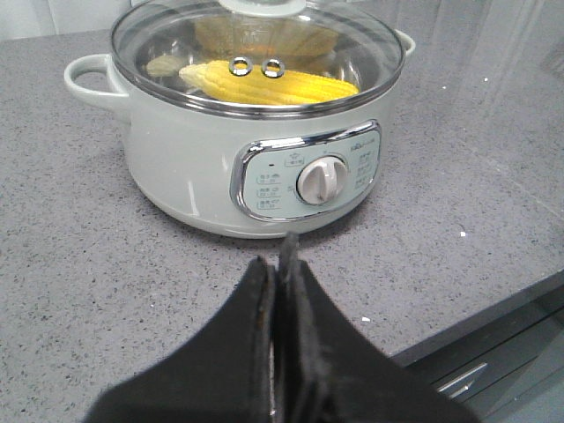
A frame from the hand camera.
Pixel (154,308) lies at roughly 318 mm from the camera.
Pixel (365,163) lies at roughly 325 mm from the camera.
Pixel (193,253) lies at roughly 358 mm from the camera.
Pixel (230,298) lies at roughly 98 mm from the camera.
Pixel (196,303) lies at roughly 322 mm from the camera.
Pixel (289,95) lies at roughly 389 mm from the camera.
